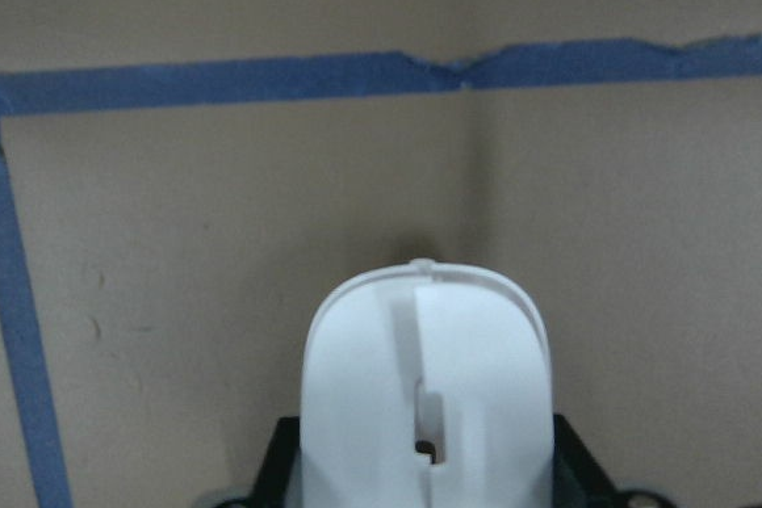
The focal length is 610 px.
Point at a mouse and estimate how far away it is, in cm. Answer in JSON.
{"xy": [425, 398], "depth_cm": 14.0}
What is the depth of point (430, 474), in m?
0.14
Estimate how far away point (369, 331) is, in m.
0.14
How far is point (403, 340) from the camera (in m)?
0.14
